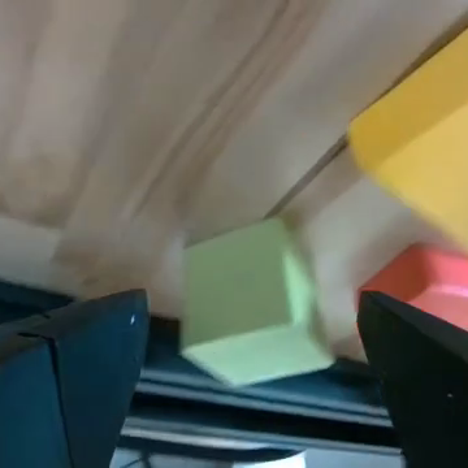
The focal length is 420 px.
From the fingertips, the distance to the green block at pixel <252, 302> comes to 0.5 cm.
